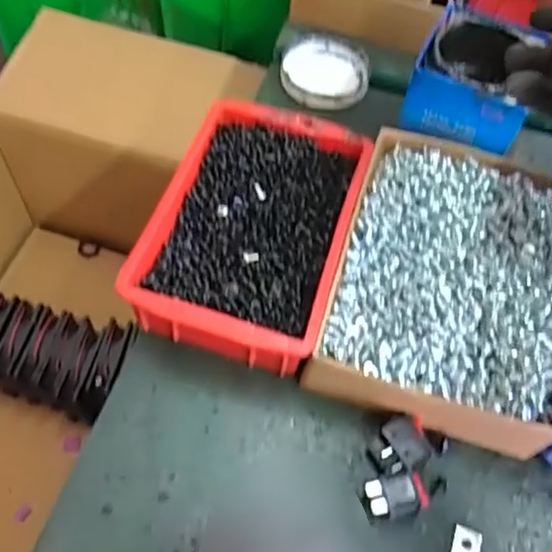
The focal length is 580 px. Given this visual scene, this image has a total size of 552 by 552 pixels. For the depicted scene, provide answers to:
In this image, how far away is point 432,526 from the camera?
36.6 cm

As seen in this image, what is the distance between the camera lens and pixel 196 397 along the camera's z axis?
0.40m

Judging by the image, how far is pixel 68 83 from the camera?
27.47 inches

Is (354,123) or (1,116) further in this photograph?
(1,116)

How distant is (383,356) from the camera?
36.2 cm

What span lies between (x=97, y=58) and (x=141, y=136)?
0.11m

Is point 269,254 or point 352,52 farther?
point 352,52

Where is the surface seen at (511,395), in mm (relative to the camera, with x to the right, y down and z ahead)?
(144, 73, 356)

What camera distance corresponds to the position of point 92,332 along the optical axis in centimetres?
66.2

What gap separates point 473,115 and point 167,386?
30.7 cm

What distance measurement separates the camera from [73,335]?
0.66 metres

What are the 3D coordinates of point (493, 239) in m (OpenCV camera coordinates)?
(0.162, -0.027, 0.433)

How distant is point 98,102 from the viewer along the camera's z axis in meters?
0.71

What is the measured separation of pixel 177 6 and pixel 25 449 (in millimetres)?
586

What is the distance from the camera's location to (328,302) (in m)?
0.38

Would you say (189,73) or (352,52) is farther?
(189,73)

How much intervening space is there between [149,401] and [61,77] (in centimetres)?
47.4

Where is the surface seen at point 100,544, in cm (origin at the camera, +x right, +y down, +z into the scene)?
(-10.4, 15.9, 34.3)

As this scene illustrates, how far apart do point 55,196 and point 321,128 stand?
0.46 meters

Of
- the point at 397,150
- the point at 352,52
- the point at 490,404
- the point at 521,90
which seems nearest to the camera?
the point at 521,90

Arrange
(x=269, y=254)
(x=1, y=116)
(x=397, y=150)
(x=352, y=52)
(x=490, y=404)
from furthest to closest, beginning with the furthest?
(x=1, y=116)
(x=352, y=52)
(x=397, y=150)
(x=269, y=254)
(x=490, y=404)

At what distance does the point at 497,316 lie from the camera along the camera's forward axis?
38.7cm

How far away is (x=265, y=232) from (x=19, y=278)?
19.01 inches
